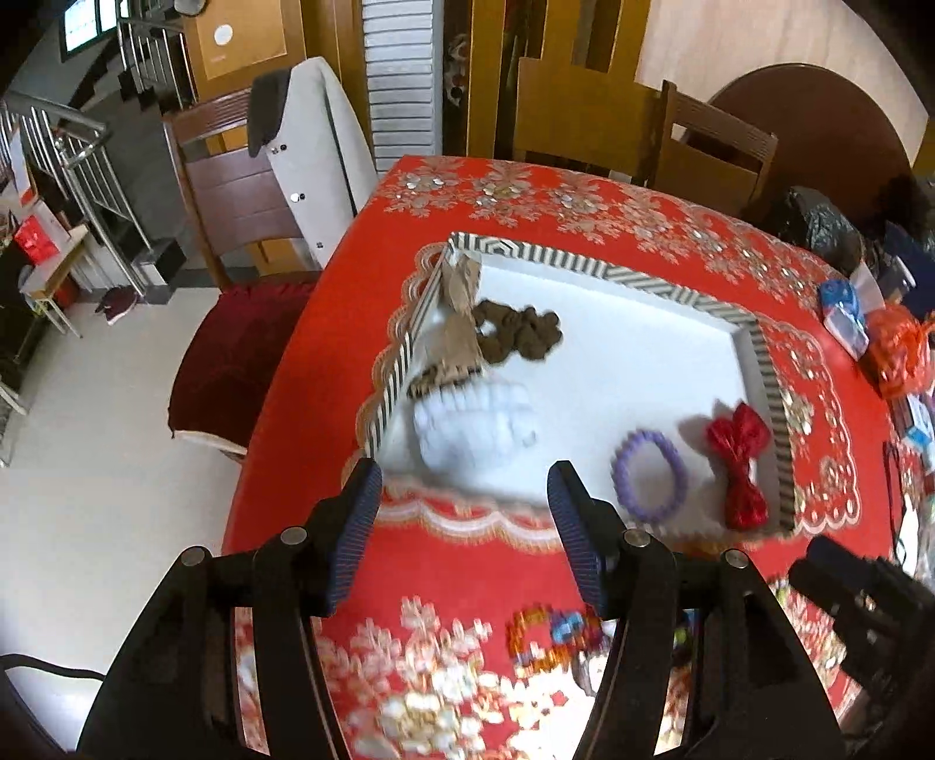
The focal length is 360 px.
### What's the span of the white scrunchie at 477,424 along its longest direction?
Probably 3.0 inches.

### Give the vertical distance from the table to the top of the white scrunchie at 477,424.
Its top is 1.7 inches up.

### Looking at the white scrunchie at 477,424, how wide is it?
Around 2.1 inches, I'd say.

